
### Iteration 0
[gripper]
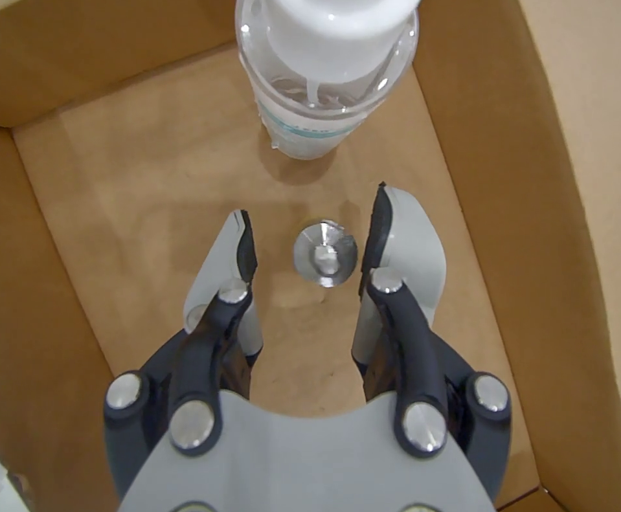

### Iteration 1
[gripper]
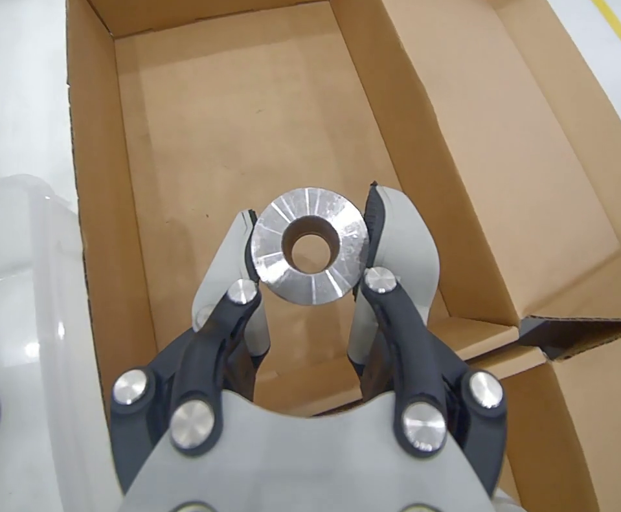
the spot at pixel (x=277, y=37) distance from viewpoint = 25.3 cm
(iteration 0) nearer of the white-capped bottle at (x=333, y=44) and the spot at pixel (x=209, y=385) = The white-capped bottle at (x=333, y=44)
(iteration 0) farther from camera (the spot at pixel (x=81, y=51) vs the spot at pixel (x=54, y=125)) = The spot at pixel (x=54, y=125)
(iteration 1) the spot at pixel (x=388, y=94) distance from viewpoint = 21.7 cm
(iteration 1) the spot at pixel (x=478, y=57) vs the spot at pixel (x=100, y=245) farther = The spot at pixel (x=478, y=57)
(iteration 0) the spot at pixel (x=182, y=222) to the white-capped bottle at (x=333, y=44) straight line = 13.3 cm
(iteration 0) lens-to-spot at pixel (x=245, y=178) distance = 15.4 cm
